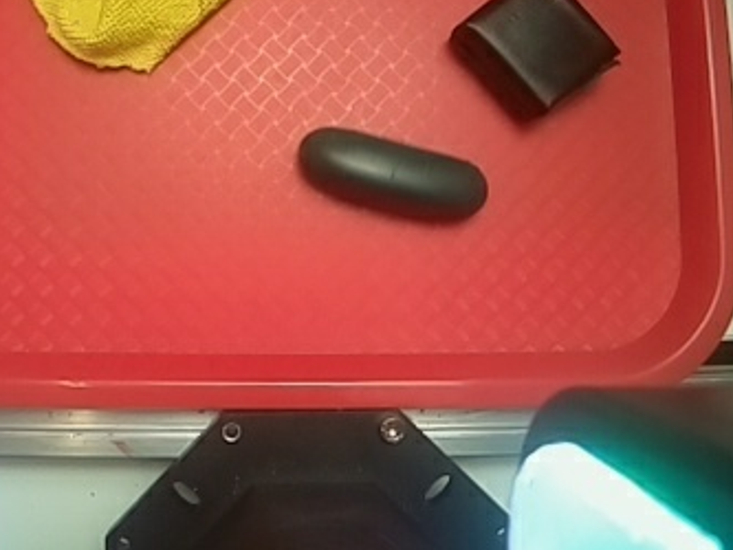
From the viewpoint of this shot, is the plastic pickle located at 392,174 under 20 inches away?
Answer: yes
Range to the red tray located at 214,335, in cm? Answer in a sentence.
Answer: Seen from the camera, the red tray located at 214,335 lies at a depth of 29.3 centimetres.
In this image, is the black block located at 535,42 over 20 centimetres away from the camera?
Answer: yes
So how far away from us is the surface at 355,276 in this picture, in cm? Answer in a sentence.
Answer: In camera coordinates, the surface at 355,276 has a depth of 30.2 centimetres.
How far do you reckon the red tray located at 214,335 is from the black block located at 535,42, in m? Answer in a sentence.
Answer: The red tray located at 214,335 and the black block located at 535,42 are 0.171 metres apart.
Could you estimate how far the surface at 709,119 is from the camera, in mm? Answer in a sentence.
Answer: From where the picture was taken, the surface at 709,119 is about 313 millimetres away.
